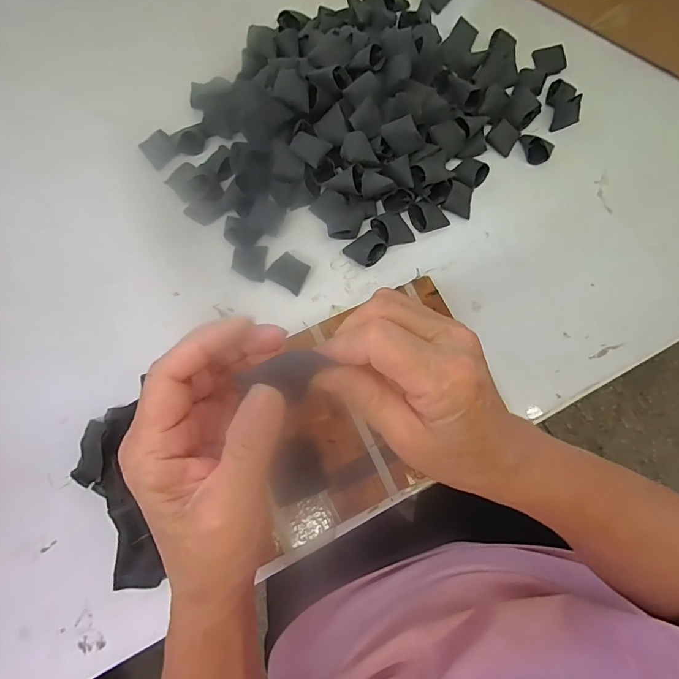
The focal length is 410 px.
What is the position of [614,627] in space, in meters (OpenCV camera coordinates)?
(0.159, 0.165, 0.241)

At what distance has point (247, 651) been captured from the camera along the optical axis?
8.76 inches

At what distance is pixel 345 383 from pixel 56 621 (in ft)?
1.209

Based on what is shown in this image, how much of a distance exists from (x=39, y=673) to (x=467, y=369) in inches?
17.02

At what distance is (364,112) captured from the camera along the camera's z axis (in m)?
0.443

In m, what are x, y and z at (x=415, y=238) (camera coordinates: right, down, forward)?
(0.086, -0.116, 0.462)

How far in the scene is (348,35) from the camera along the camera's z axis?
0.465m

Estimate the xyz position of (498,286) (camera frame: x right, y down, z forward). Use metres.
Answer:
(0.177, -0.060, 0.451)

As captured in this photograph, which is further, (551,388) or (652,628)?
(551,388)

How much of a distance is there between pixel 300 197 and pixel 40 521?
40.7cm

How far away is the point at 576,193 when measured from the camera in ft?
1.582

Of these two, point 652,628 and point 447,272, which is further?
point 447,272

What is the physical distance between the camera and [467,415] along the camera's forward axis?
17.0 centimetres

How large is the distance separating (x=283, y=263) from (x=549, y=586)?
365 mm

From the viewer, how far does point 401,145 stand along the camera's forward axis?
442mm

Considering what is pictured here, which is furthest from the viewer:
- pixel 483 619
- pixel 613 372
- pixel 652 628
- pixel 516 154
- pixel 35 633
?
pixel 516 154

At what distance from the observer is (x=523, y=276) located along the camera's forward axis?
1.493 ft

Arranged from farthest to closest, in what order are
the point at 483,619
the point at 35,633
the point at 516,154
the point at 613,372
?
the point at 516,154, the point at 613,372, the point at 35,633, the point at 483,619

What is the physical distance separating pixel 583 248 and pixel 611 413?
920 millimetres

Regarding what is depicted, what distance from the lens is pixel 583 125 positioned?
0.495m

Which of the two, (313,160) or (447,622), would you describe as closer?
(447,622)

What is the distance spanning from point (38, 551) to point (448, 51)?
722 mm

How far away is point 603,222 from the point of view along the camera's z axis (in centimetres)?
47.2
